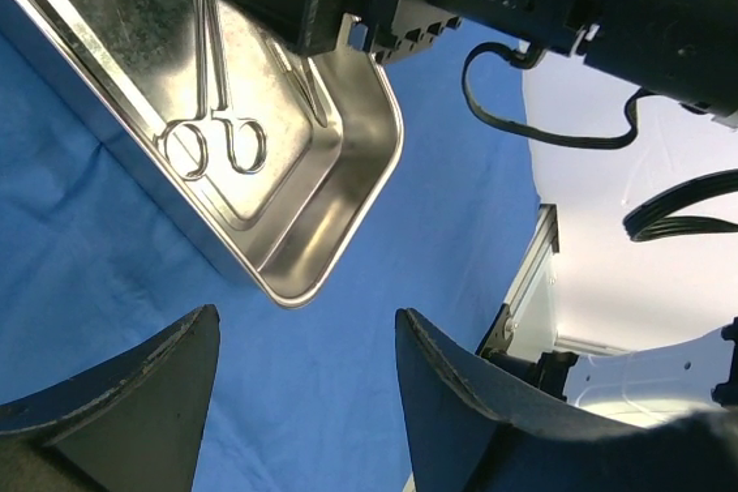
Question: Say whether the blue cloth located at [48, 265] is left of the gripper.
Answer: yep

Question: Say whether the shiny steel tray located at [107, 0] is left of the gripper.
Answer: yep

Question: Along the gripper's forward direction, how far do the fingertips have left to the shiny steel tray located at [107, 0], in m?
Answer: about 0.147 metres

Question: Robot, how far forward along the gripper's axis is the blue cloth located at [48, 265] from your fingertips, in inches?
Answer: about 2.1 inches

